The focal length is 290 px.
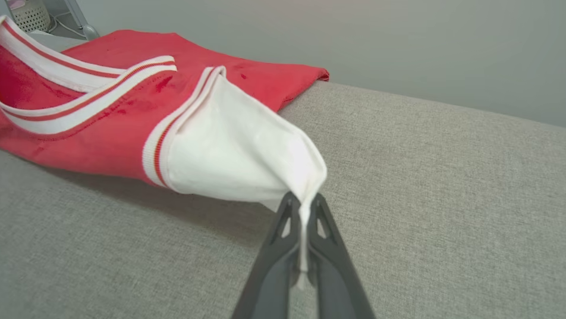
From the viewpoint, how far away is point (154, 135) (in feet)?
0.491

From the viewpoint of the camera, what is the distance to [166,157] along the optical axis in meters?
0.143

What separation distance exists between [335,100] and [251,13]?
0.314 m

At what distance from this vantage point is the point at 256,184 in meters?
0.126

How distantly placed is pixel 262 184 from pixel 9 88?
0.784 ft

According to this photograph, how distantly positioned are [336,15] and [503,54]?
0.248m

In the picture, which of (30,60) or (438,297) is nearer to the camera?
(438,297)

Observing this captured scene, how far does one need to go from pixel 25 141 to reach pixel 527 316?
367 mm

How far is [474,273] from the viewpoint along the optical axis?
0.568 feet

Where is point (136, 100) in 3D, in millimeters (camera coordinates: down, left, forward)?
(-38, 96, 196)

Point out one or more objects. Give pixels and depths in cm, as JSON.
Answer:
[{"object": "basket", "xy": [28, 13], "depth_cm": 124.7}]

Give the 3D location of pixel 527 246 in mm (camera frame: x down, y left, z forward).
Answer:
(58, -165, 185)

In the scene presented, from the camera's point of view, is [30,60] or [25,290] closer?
[25,290]

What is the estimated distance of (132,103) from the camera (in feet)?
0.643

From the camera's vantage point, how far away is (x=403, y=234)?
192 mm

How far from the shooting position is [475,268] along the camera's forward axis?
175 mm

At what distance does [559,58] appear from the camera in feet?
1.235

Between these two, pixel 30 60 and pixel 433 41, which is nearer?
pixel 30 60
